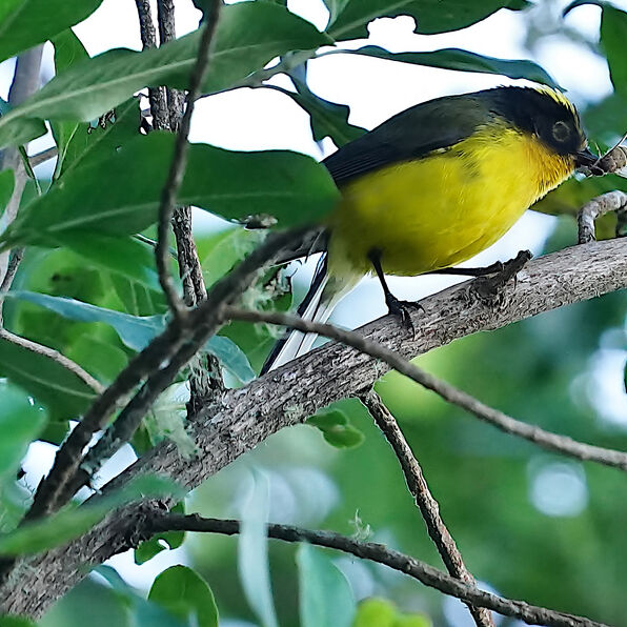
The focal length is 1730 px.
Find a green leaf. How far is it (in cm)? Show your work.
Location: (137, 328)
Opposite edges: (12, 290), (249, 363)
Size in the image = sqrt((249 - 12)^2 + (363 - 290)^2) = 248 px
Real size ≈ 6.6 cm
Distance = focal length * real size / size in the image = 1730 * 6.6 / 248 = 46.0 cm
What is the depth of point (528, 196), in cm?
63.6
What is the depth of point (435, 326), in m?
0.51
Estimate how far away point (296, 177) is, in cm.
42.2
